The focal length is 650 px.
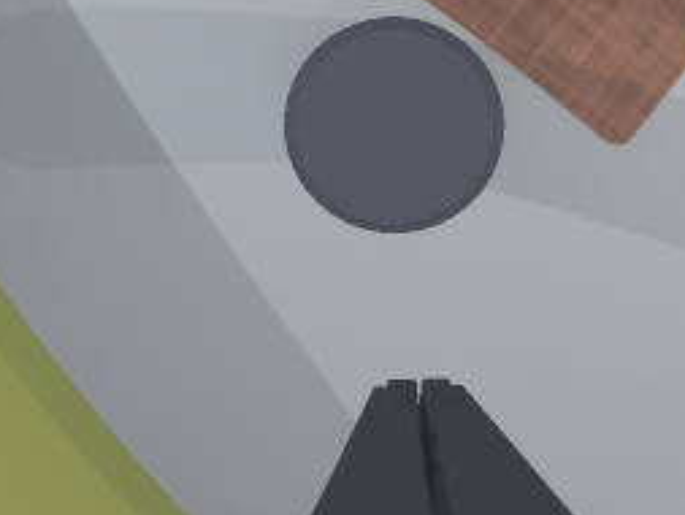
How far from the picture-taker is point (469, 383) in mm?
347

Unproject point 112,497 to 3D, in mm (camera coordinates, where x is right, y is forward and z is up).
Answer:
(-185, 469, -188)

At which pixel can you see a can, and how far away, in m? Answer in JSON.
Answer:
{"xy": [393, 126], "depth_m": 0.185}

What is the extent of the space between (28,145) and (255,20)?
0.143 metres

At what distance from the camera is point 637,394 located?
1.119 feet

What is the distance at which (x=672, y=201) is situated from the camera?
0.303 metres

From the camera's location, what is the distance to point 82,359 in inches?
14.38

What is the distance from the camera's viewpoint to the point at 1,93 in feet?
1.036

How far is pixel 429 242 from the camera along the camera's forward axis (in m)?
0.323

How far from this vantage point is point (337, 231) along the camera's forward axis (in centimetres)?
32.5

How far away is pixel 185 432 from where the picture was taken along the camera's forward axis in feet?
1.231

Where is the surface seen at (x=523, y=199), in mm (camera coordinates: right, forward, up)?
(89, 311, 29)

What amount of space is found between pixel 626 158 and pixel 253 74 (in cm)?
18.8
